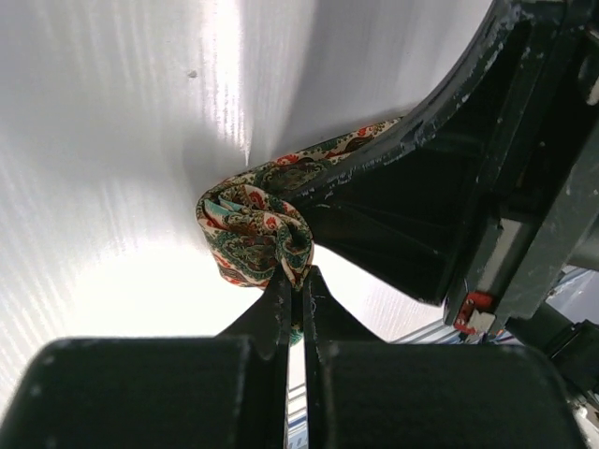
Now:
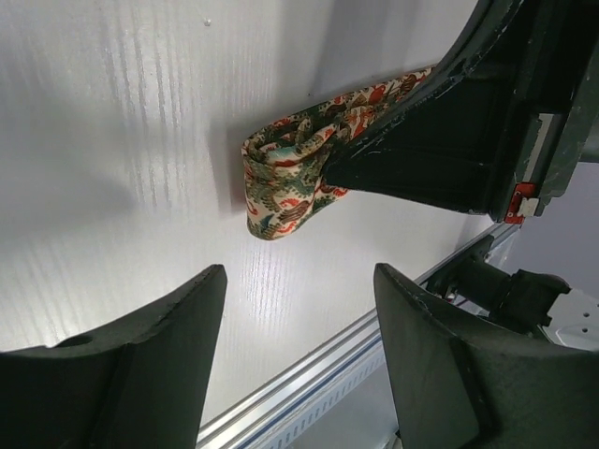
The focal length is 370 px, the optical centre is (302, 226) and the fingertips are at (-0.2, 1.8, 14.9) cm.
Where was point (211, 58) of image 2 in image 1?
[192, 106]
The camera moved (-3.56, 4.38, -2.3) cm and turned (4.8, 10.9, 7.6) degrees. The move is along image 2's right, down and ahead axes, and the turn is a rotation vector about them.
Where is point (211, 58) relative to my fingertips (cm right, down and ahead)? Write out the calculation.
Same point in image 1: (192, 106)
Lens distortion: small
With the camera's turn undone = (192, 106) rotated by (-4.8, -10.9, -7.6) degrees = (99, 152)
Shift in x = 99 - 211 = -112 px
Pixels from centre = 99 - 302 = -203 px
Depth = (focal length * move right - pixels from centre * move ahead) / shift = (370 * (-3.56) - (-203) * (-2.3)) / (-112) = (-1317.2 - 466.9) / (-112) = -1784.1 / (-112) = 15.9 cm
Right of the camera = (x - centre x) * depth / focal length = (211 - 302) * 15.9 / 370 = -3.9 cm
Down from the camera = (y - centre y) * depth / focal length = (58 - 226) * 15.9 / 370 = -7.2 cm
Offset = (right, down, depth) - fingertips = (-3.9, -7.2, 15.9) - (-0.2, 1.8, 14.9) = (-3.7, -9.0, 1.0) cm
Between the fingers? no
